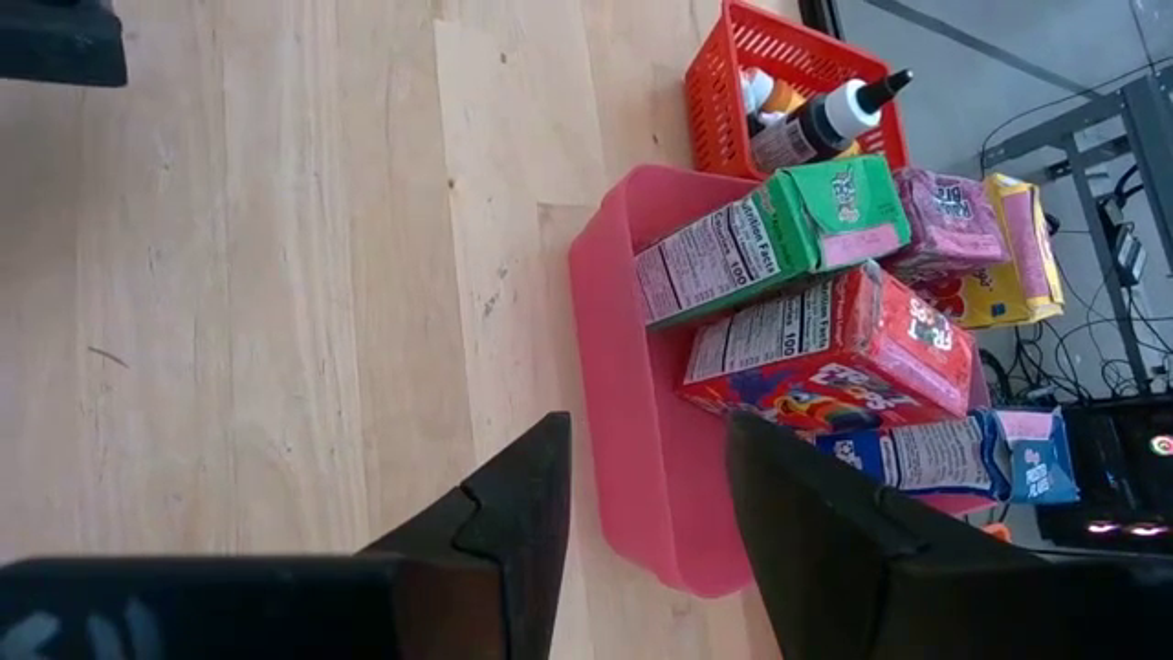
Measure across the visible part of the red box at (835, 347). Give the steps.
True size ≈ 12.6 cm
Edges: (689, 361), (970, 336)
Size in the image = √((970 − 689)² + (361 − 336)²) = 282 px
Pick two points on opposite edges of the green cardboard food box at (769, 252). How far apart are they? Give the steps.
True size ≈ 3.8 cm
Edges: (750, 193), (781, 285)
Size in the image = √((781 − 750)² + (285 − 193)²) = 97 px
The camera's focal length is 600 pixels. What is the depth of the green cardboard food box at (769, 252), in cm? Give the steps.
Distance from the camera = focal length × true size ÷ size in the image = 600 × 3.8 ÷ 97 = 23.5 cm
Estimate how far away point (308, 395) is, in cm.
23.8
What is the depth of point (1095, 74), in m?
3.01
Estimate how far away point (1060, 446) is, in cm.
28.3
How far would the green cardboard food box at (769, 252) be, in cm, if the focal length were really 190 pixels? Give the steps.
Distance from the camera = focal length × true size ÷ size in the image = 190 × 3.8 ÷ 97 = 7.4 cm
